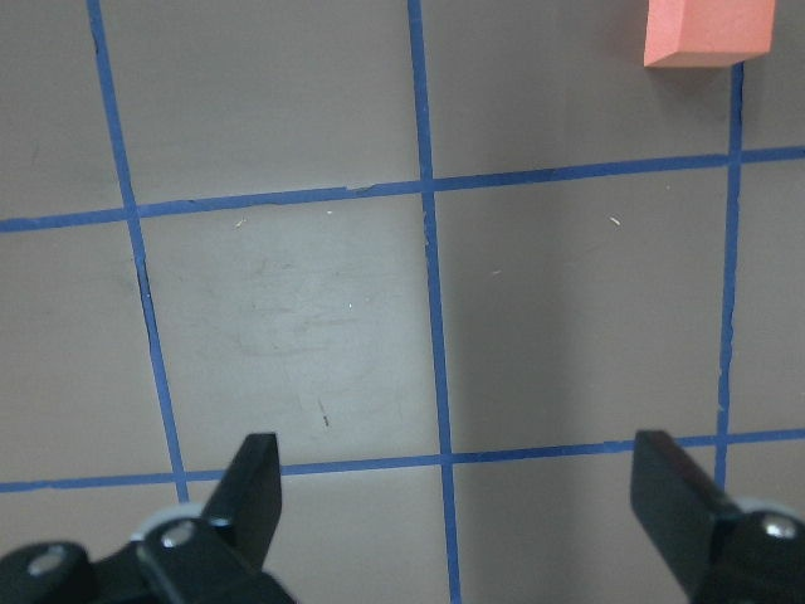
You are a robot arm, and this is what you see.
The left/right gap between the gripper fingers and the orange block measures 0.163 meters right.
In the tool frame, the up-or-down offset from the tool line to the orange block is 0.164 meters up.
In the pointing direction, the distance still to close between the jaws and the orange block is 0.267 meters.
